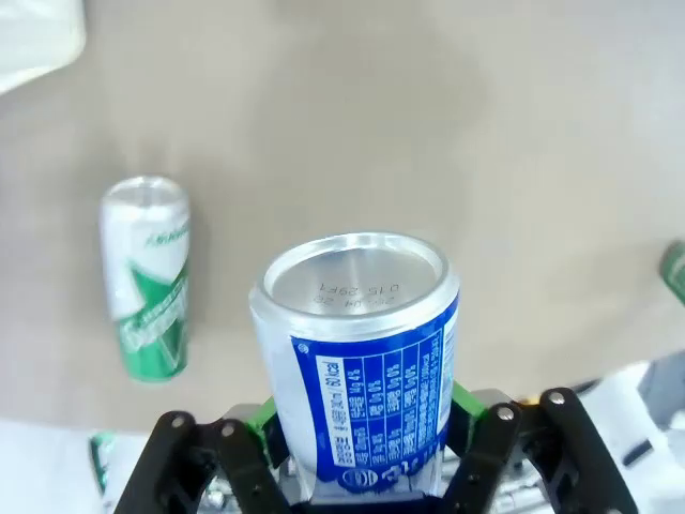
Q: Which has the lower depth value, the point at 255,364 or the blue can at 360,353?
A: blue can at 360,353
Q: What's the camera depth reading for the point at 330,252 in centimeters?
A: 10.5
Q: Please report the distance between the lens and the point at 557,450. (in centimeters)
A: 8.8
